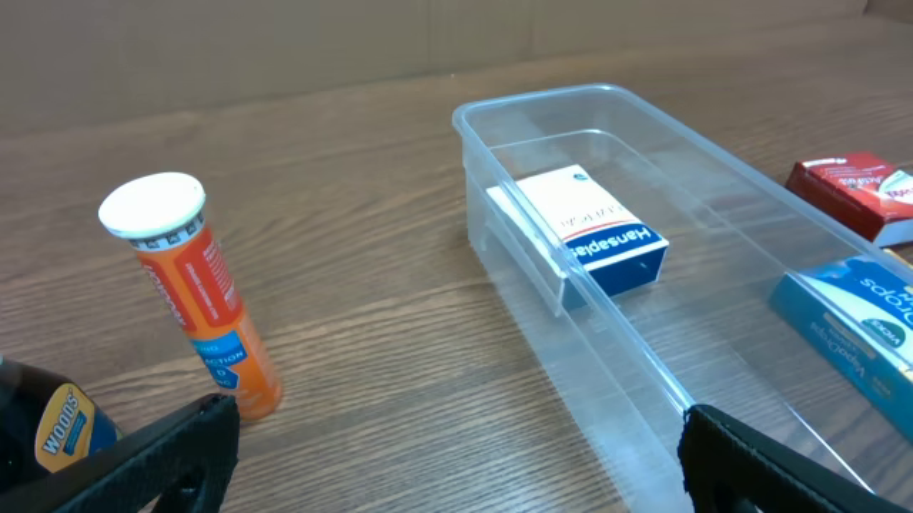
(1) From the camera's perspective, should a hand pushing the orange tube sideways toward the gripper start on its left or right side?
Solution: left
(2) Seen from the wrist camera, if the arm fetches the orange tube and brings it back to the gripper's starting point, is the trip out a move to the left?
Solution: yes
